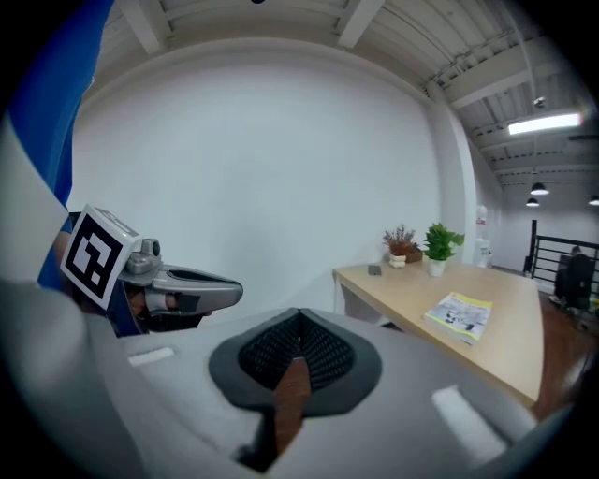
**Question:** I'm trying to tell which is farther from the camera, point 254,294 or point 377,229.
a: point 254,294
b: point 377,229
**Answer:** b

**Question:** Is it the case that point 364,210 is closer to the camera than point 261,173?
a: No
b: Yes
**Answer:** a

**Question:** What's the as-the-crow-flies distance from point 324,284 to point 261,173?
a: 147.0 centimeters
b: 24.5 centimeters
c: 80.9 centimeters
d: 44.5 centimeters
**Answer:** c

